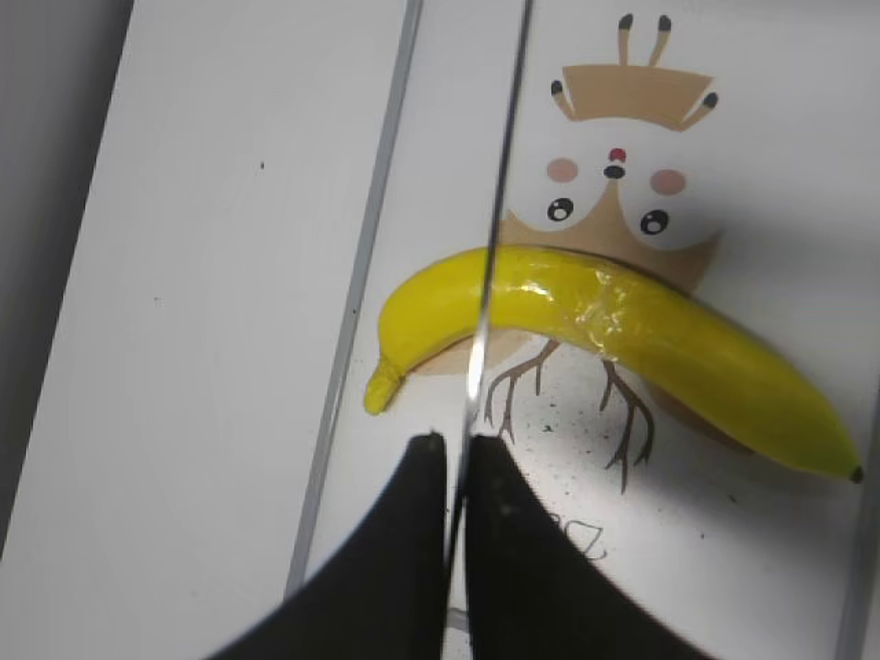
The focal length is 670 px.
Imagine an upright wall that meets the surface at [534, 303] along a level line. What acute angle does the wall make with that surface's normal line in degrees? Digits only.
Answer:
17
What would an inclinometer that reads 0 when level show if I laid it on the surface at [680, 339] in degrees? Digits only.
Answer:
11
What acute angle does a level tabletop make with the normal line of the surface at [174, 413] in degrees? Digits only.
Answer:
90
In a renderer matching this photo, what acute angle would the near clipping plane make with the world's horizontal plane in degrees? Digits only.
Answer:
20
